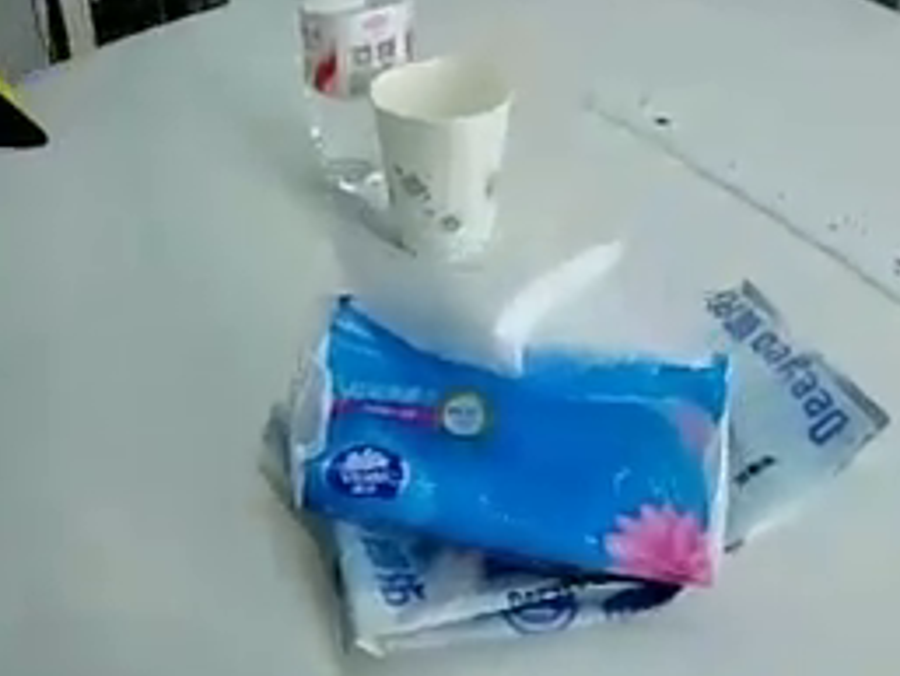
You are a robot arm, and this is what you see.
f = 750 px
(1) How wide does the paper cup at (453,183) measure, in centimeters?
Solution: 5.8cm
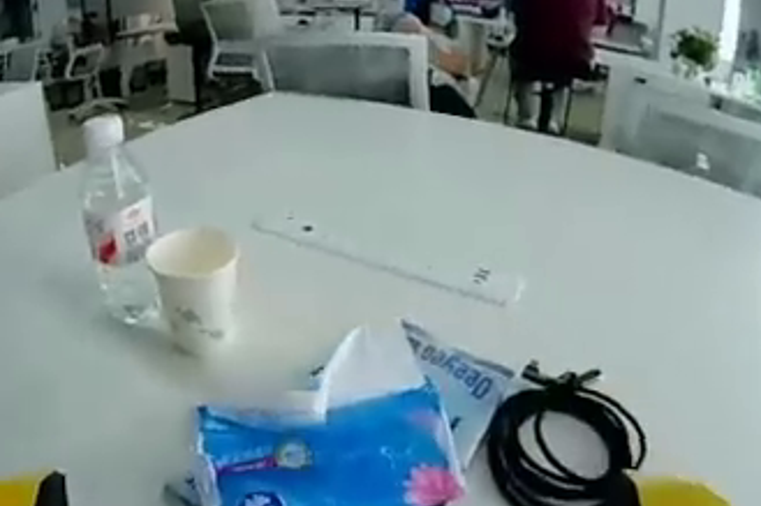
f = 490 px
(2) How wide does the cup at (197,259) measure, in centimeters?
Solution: 6.0cm
